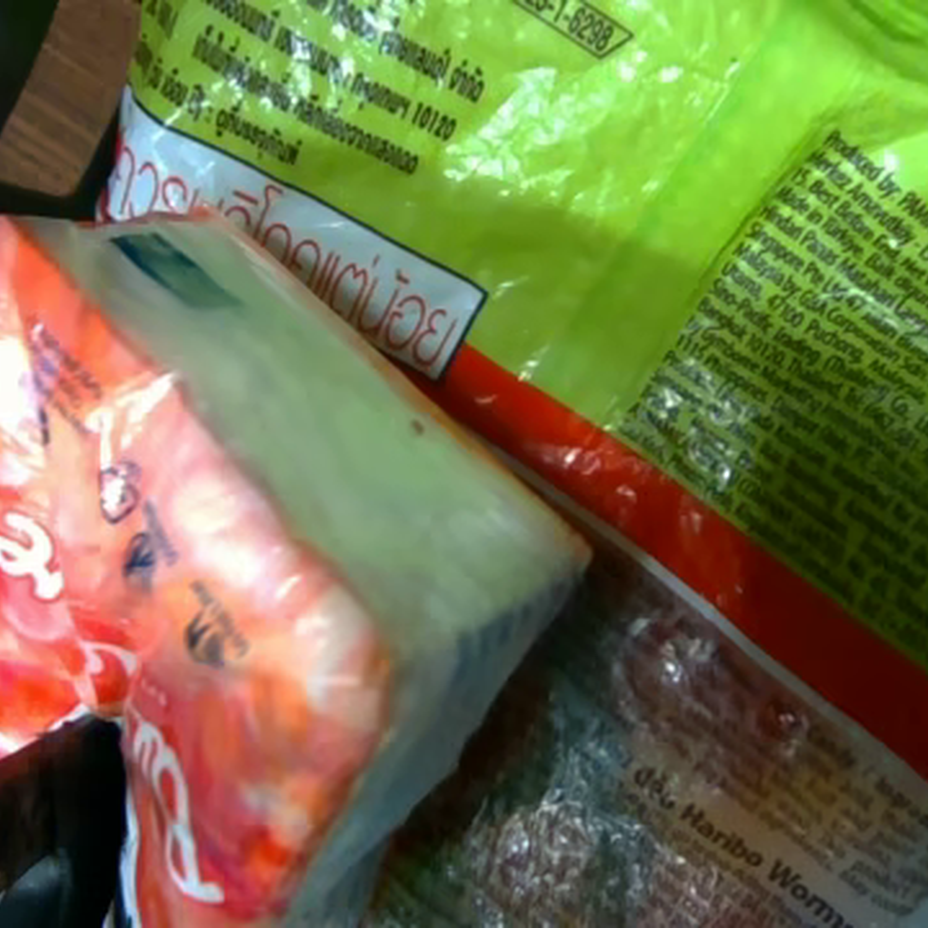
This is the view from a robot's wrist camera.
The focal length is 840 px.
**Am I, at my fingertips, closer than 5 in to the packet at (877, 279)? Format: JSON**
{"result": true}

